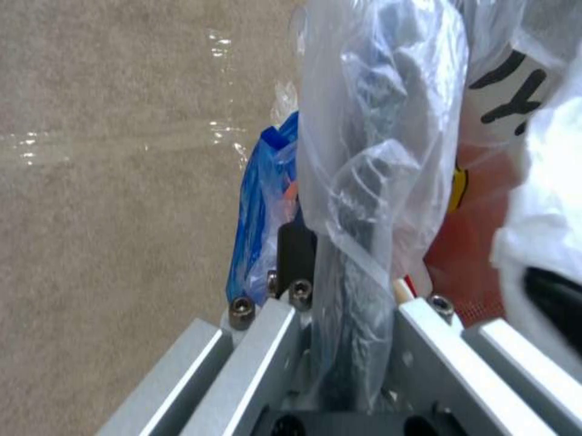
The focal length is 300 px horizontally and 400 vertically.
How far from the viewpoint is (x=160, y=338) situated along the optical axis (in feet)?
1.317

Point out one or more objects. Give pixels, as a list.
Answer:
- crinkly clear liner (376,152)

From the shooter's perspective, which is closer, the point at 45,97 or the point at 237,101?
the point at 45,97

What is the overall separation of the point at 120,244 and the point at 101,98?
0.194m

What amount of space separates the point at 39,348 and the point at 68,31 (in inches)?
15.56

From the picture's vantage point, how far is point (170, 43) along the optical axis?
1.835 ft

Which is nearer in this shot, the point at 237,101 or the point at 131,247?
the point at 131,247

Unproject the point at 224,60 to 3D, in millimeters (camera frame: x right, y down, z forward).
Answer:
(-135, -239, 599)

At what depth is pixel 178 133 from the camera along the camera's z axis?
502 millimetres

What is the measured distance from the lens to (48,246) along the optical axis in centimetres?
38.9

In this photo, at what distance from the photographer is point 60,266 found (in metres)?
0.387

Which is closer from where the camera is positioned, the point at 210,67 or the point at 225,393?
the point at 225,393

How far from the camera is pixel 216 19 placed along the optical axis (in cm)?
63.2

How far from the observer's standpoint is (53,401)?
345mm

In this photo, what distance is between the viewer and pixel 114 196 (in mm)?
436

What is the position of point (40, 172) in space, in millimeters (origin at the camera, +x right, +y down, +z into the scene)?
(-353, -47, 413)

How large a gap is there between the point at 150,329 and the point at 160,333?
0.046ft

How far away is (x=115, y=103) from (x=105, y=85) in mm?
32
